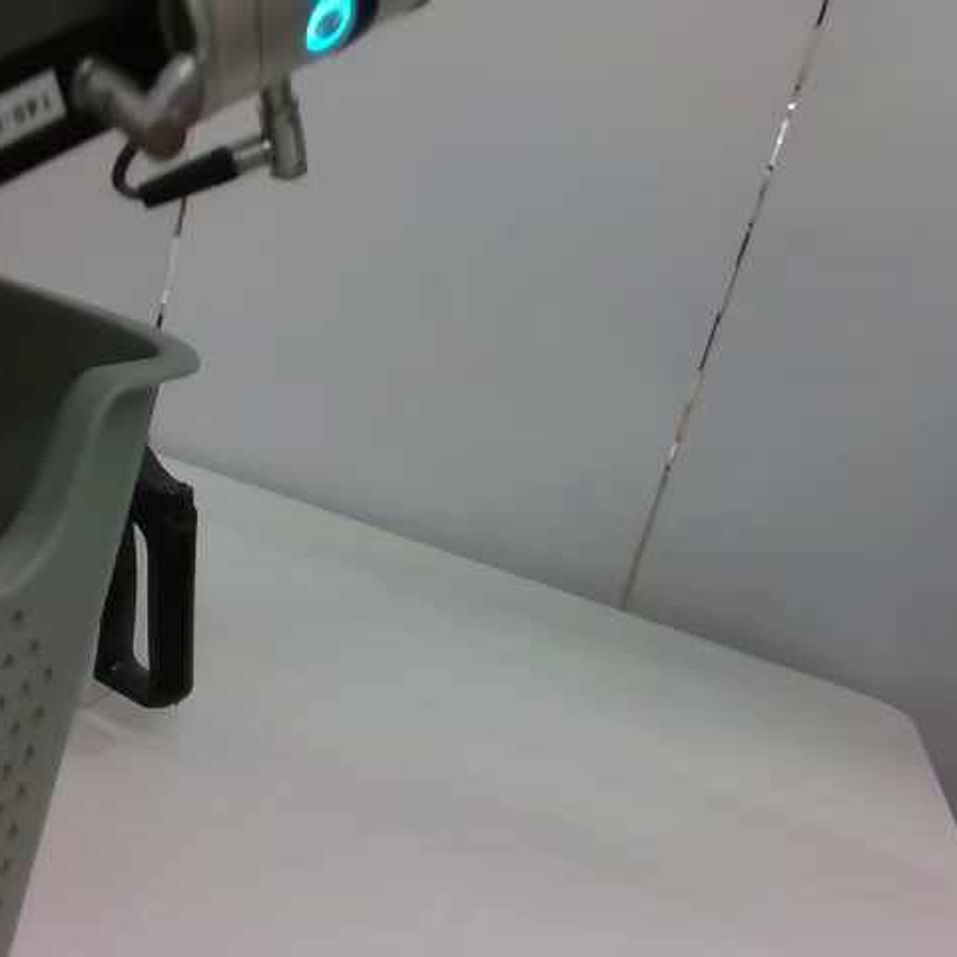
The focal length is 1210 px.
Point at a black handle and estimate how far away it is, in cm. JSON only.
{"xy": [166, 517], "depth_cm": 46.5}
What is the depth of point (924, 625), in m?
0.828
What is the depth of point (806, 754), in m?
0.681
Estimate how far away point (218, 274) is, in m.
0.874
